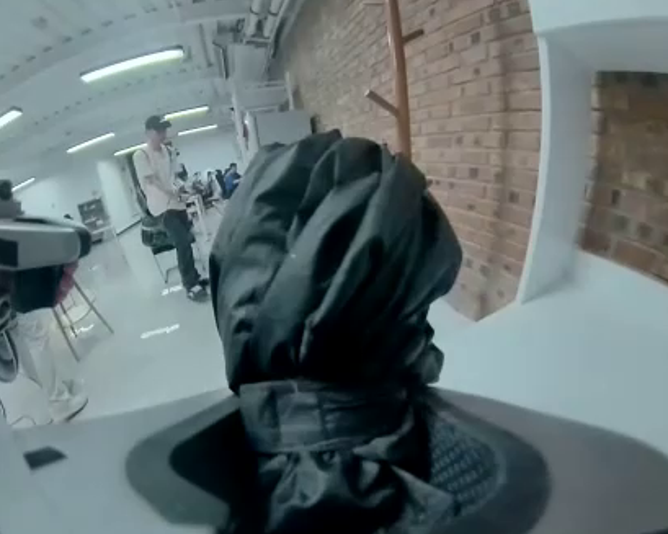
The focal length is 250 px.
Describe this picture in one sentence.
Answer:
A bundle of dark fabric fills the middle of a wide-angle view of a bright white room with a brick wall, a wooden pole with pegs, and a person in a cap standing in the background.
Estimate depth: the spot at (214,151).
Answer:
4069 mm
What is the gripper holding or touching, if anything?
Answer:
It seems to be a dark fabric bundle.
Tell me whether the point at (327,260) is closer to the camera than the spot at (451,100). Answer yes or no.
Answer:
yes
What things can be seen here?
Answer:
A dark fabric bundle, a brick wall, a wooden pole with pegs, ceiling lights, a stool, a shiny pale floor and people are in view.
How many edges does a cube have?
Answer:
12 edges
What's the camera depth reading for the spot at (164,322)?
Answer:
1846 mm
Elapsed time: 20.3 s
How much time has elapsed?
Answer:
20.3 seconds
